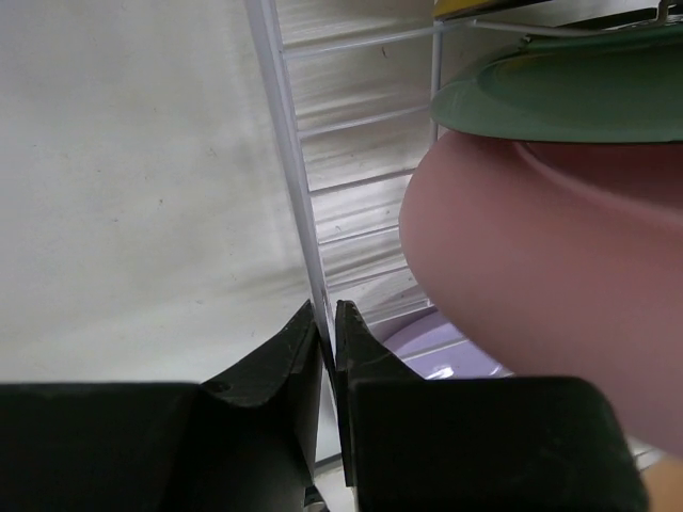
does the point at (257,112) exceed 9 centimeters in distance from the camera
yes
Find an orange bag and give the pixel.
can't see any orange bag
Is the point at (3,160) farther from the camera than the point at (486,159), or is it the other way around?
point at (3,160)
